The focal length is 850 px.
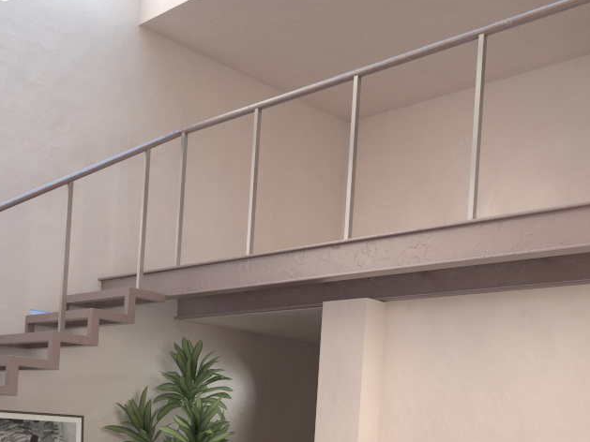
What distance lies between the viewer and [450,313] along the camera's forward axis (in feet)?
16.9

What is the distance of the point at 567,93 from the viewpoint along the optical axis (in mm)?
7092

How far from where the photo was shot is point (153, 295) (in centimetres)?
605

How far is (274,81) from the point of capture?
26.9ft

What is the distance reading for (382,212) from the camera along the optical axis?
833 cm

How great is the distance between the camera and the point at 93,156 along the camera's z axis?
22.9 feet

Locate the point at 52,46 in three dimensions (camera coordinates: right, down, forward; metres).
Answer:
(-1.72, -1.19, 6.93)

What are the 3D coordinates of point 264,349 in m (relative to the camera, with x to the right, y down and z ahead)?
(-0.29, 1.15, 7.82)

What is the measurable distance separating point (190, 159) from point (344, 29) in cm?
164

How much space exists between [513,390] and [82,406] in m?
3.44

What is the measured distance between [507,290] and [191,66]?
3.89 m

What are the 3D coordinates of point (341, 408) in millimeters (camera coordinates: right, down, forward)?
(286, 1179, 5385)

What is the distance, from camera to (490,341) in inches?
192

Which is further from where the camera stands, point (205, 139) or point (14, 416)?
point (205, 139)

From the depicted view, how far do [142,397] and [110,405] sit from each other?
0.25 meters

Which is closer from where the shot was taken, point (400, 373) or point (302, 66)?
point (400, 373)

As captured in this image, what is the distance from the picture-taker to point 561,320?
4560mm

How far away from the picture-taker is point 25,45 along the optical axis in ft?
22.3

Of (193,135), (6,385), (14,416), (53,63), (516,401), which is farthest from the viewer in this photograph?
(193,135)

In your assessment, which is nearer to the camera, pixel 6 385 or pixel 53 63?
pixel 6 385

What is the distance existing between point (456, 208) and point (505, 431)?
3287mm

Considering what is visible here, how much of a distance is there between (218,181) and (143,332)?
1.53 metres

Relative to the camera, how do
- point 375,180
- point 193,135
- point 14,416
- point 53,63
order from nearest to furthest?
1. point 14,416
2. point 53,63
3. point 193,135
4. point 375,180
